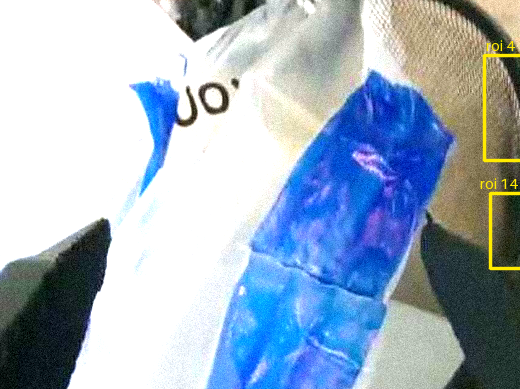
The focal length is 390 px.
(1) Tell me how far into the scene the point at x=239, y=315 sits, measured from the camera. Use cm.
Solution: 15.7
